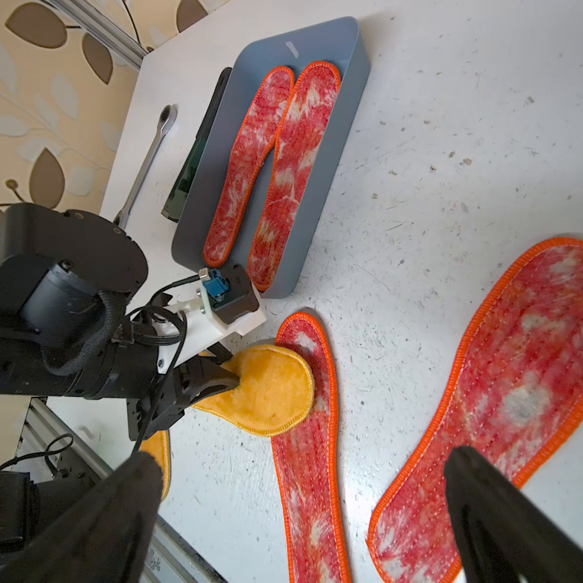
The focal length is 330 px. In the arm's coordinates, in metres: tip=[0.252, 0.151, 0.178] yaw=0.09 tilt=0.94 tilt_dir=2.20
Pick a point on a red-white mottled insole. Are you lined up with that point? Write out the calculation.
Red-white mottled insole: at (536, 353)
Spot straight below the gripper: (435, 428)
Gap right in the image: about 0.064 m
Gap up in the image: about 0.043 m
Image right, in the arm's axes = (cos(yaw), sin(yaw)) = (cos(0.09), sin(0.09)) = (0.996, 0.090)
Image up, in the arm's axes = (-sin(yaw), cos(yaw)) = (-0.090, 0.996)
Move = gap right * image right + gap up * image up = 0.064 * (0.996, 0.090) + 0.043 * (-0.090, 0.996) = (0.060, 0.049) m
New position = tip + move = (0.252, 0.151) + (0.060, 0.049) = (0.312, 0.200) m
Distance to move = sqrt(0.060^2 + 0.049^2) = 0.077 m
Lined up (within 0.02 m)? 0.077 >= 0.02, so no
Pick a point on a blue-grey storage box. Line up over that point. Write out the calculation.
Blue-grey storage box: at (329, 41)
Spot straight below the gripper: (435, 428)
Gap right in the image: about -0.058 m
Gap up in the image: about 0.346 m
Image right, in the arm's axes = (cos(yaw), sin(yaw)) = (cos(0.09), sin(0.09)) = (0.996, 0.090)
Image up, in the arm's axes = (-sin(yaw), cos(yaw)) = (-0.090, 0.996)
Move = gap right * image right + gap up * image up = -0.058 * (0.996, 0.090) + 0.346 * (-0.090, 0.996) = (-0.089, 0.339) m
New position = tip + move = (0.252, 0.151) + (-0.089, 0.339) = (0.163, 0.490) m
Distance to move = sqrt((-0.089)^2 + 0.339^2) = 0.350 m
Already lined up (within 0.02 m)? 0.350 >= 0.02, so no
